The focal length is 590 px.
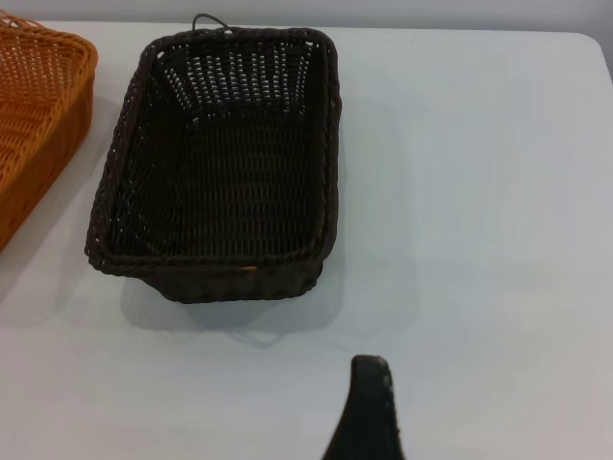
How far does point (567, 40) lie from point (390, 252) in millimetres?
380

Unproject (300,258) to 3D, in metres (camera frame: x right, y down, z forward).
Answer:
(-0.004, 0.022, 0.454)

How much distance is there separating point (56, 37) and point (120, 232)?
0.289 metres

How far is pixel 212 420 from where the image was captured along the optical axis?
18.34 inches

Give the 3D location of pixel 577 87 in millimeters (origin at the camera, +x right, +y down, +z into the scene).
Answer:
(303, -160, 671)

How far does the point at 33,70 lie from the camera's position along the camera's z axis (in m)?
0.664

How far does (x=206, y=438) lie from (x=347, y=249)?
207mm

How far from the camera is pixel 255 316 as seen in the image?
1.692 feet

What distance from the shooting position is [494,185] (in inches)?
23.36

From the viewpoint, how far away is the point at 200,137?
63.3 centimetres

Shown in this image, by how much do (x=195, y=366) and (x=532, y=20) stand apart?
1.931 ft

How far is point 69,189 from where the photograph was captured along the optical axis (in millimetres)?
598

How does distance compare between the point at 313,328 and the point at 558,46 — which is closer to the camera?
the point at 313,328

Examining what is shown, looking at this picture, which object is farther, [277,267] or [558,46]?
[558,46]

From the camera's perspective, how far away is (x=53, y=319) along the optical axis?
51.6 centimetres

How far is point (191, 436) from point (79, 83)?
0.366 meters

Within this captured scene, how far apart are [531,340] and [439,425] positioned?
11.1 cm

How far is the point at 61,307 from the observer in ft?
1.711

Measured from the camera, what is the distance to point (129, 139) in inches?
20.64

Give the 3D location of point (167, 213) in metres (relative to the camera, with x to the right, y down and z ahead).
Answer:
(-0.134, -0.016, 0.566)

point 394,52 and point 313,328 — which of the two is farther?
point 394,52
